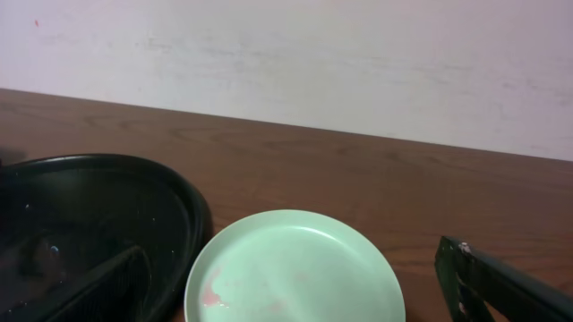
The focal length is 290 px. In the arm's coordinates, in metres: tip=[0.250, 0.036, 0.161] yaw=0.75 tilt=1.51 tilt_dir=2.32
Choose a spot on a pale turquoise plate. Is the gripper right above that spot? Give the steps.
Pale turquoise plate: pixel (289, 267)
Where the gripper would land: below the image
Gap right in the image ≈ 0.012 m
Gap up in the image ≈ 0.139 m
Image right, in the arm's axes = (cos(yaw), sin(yaw)) = (cos(0.75), sin(0.75)) = (0.732, 0.682)
Image up, in the arm's axes = (-sin(yaw), cos(yaw)) = (-0.682, 0.732)
Move = gap right × image right + gap up × image up = 0.012 × (0.732, 0.682) + 0.139 × (-0.682, 0.732) = (-0.086, 0.110) m
Goal = tip + move = (0.250, 0.036) + (-0.086, 0.110) = (0.164, 0.146) m
Distance to move = √((-0.086)² + 0.110²) = 0.140 m
Lined up (within 0.02 m)? 0.140 ≥ 0.02, so no
